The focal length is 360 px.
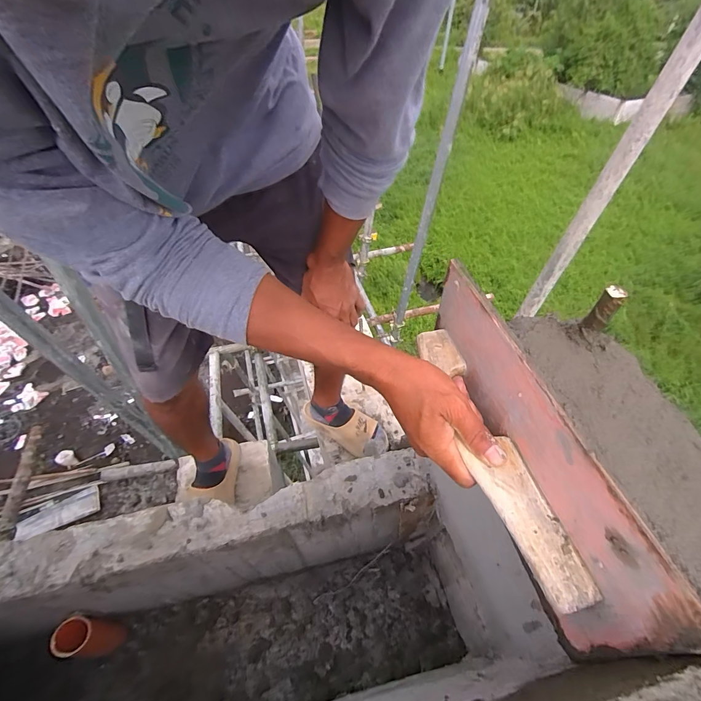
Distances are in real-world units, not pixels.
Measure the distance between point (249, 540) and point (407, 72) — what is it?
0.640m

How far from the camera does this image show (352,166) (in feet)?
1.358

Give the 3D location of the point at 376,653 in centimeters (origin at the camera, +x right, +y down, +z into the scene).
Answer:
(5.2, 59.8, 69.4)

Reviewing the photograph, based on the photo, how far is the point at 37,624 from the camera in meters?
0.622

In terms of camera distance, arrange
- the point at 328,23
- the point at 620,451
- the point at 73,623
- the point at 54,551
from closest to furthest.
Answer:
the point at 620,451 < the point at 328,23 < the point at 54,551 < the point at 73,623

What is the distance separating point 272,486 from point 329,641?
368mm

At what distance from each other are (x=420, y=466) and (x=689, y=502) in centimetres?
43.0

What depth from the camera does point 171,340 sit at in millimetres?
559

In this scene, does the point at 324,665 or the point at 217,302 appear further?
the point at 324,665

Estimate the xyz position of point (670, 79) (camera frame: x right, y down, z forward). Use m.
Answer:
(0.570, -0.480, 0.639)

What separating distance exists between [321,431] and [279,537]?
42.7 cm

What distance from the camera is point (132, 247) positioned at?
0.287 meters

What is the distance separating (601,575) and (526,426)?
110 mm

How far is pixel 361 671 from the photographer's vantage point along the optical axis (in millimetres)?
675

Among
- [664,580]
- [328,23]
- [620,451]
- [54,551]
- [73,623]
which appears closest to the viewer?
[664,580]

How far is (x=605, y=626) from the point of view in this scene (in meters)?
0.242

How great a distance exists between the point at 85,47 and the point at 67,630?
2.880 feet

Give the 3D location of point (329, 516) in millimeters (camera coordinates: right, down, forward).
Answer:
(-34, 281, 602)

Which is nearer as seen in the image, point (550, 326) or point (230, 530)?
point (550, 326)

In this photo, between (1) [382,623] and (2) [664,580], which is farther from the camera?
(1) [382,623]

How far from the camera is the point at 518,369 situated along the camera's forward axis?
11.52 inches

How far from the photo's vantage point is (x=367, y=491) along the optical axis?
61.8 centimetres

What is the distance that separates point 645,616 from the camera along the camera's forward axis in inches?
8.25
